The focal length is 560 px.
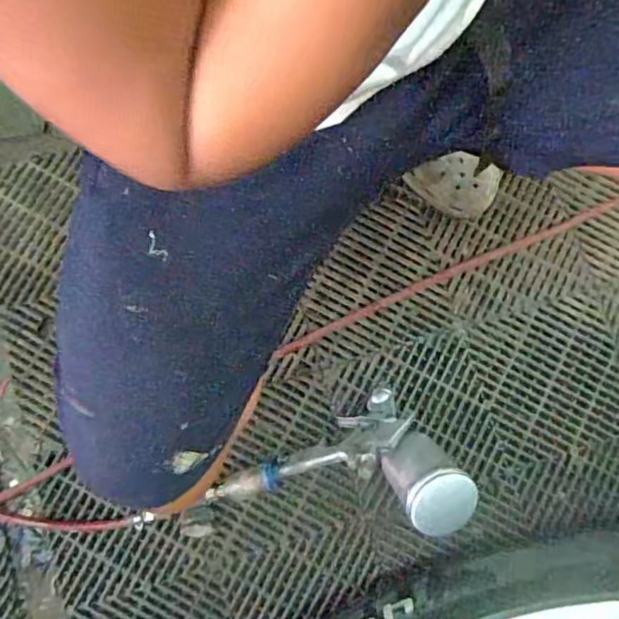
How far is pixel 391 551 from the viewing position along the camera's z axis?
73.3cm

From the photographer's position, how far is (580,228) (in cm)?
80.9

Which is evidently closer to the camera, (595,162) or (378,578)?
(595,162)

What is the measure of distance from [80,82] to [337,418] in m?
0.586

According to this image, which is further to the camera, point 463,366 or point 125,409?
point 463,366

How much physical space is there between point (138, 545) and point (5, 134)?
24.08 inches

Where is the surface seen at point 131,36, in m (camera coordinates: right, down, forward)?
(-0.071, -0.108, 0.222)

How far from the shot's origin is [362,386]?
0.769 meters

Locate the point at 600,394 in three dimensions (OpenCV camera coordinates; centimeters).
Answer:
(40.2, 11.7, 77.4)

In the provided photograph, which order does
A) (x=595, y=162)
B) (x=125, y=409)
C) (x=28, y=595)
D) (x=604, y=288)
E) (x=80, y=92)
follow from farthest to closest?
(x=604, y=288)
(x=28, y=595)
(x=595, y=162)
(x=125, y=409)
(x=80, y=92)

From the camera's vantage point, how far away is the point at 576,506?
2.436 ft

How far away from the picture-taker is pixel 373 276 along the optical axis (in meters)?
0.795

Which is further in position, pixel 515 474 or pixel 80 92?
pixel 515 474

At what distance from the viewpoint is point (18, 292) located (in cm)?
78.5

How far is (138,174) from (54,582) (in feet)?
2.152

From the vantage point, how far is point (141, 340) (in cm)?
43.4

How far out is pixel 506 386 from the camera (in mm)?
775

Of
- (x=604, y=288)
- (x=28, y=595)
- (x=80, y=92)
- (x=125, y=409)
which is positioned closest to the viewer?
(x=80, y=92)

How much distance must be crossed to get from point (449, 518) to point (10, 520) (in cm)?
56.3

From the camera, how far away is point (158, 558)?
2.384 feet

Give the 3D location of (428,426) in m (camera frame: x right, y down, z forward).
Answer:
(0.162, 0.159, 0.761)

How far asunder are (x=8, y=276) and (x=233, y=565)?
19.84 inches

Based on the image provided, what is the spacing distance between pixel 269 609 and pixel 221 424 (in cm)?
38.8
